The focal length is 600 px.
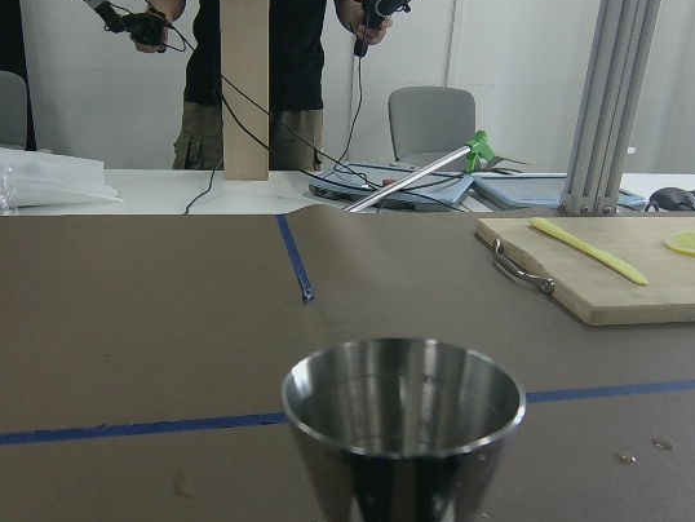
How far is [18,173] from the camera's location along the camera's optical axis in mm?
1006

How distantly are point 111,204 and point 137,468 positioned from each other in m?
0.864

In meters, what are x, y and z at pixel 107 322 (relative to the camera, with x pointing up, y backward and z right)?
(-0.045, -0.441, -0.176)

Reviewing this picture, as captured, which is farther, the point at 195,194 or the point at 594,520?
the point at 195,194

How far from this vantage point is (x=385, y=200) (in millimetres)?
1134

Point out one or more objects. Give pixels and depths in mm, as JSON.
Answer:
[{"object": "operator", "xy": [297, 51], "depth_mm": 1544}]

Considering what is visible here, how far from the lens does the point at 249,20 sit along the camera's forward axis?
46.87 inches

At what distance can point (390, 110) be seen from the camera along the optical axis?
222.5cm

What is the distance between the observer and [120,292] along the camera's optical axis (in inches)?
19.25

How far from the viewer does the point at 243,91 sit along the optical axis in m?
1.231

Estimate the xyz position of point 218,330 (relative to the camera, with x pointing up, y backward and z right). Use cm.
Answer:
(-5.0, -43.6, -9.3)

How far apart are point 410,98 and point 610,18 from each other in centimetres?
159.1

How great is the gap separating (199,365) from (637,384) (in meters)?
0.289

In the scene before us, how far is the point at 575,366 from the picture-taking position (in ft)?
1.356

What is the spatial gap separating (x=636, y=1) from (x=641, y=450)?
21.31 inches

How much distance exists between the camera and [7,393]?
35.1 centimetres

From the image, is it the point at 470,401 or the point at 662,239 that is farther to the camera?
the point at 662,239

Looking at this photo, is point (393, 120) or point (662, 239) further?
point (393, 120)
